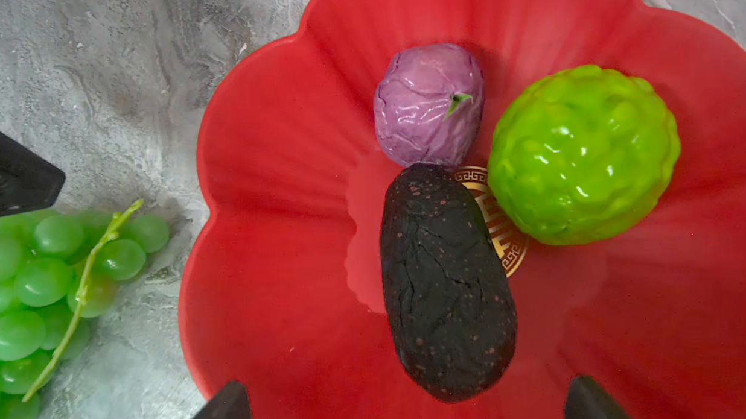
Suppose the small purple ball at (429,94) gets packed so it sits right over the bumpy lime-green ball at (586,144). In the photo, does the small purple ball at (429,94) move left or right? Right.
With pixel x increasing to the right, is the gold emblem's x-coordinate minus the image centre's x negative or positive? Positive.
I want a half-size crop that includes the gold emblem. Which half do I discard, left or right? Left.
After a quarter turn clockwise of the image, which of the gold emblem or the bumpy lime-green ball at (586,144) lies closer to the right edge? The bumpy lime-green ball.
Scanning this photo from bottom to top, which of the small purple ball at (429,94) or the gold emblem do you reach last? The small purple ball.
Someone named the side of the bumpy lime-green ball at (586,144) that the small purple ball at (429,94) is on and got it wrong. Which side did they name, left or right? Right.
